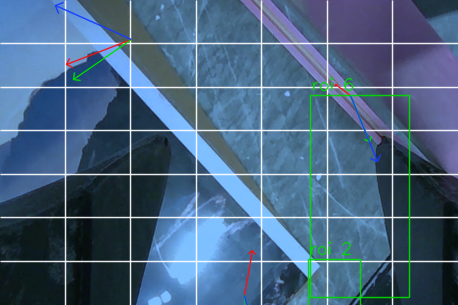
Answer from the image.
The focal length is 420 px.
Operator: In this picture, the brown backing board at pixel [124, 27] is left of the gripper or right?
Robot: left
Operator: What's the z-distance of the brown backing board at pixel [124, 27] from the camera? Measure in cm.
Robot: 36.8 centimeters
